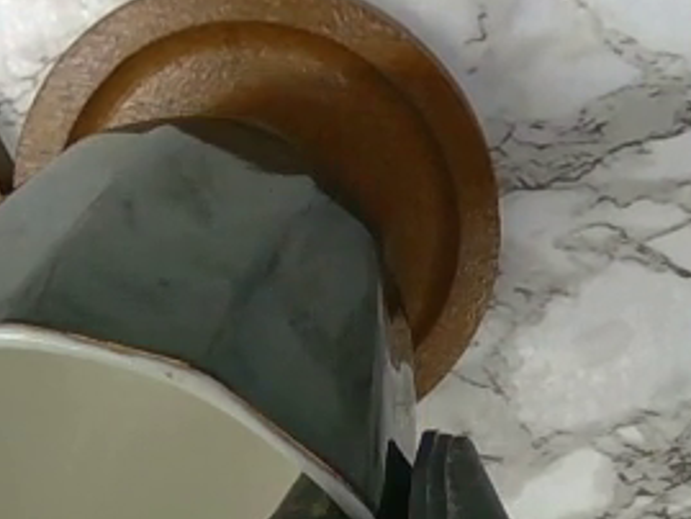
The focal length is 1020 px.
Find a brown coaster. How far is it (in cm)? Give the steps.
Pixel: (286, 55)
Opposite edges: (82, 36), (497, 251)
Apparent span = √((497 - 82)² + (251 - 36)²) = 467 px
Physical span ≈ 10.0 cm
Distance from the camera = focal length · physical span / apparent span = 1020 · 10.0 / 467 = 21.8 cm
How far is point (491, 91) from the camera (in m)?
0.23
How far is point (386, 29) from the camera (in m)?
0.21
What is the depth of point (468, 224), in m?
0.23
